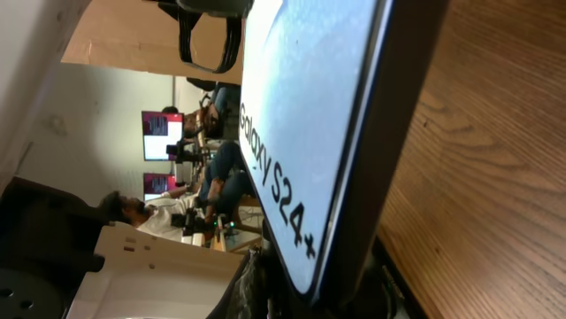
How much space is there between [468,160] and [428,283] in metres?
0.154

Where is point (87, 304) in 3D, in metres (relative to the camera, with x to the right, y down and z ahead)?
(-0.138, 0.104, 0.202)

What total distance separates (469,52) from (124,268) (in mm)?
381

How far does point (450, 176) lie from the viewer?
0.316 m

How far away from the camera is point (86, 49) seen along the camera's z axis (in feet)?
2.084

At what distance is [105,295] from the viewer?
8.29 inches

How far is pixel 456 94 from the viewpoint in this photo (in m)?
0.309

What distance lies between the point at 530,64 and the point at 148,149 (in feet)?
11.539

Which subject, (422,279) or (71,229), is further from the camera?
(422,279)

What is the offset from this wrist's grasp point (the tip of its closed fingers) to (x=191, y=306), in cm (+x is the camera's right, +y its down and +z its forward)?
(-7.4, 8.7, 14.1)

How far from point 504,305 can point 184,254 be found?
29.6 centimetres

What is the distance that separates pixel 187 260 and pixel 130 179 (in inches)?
153.07

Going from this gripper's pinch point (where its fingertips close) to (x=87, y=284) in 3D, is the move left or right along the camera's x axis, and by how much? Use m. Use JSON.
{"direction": "left", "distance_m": 0.137}

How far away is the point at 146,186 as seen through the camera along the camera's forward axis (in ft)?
11.346

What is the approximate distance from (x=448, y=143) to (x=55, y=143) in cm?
427.9

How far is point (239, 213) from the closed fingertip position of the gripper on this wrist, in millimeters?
2028

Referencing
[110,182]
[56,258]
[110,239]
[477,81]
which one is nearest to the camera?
[56,258]

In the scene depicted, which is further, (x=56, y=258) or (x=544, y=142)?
(x=544, y=142)

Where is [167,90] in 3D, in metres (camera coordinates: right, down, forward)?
(-1.439, -0.859, 3.638)

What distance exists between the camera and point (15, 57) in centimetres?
13.7

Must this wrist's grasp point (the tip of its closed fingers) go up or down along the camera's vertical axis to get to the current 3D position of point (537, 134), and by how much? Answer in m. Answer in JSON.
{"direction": "up", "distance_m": 0.055}

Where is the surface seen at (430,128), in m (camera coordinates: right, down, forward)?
(0.179, -0.036, 0.342)

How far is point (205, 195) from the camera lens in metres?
2.035

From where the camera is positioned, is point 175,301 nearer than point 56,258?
No

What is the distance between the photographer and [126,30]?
63.5cm

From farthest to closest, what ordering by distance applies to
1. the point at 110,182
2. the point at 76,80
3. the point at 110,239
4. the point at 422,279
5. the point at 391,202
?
the point at 110,182, the point at 76,80, the point at 391,202, the point at 422,279, the point at 110,239

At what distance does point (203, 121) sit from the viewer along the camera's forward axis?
3273 millimetres
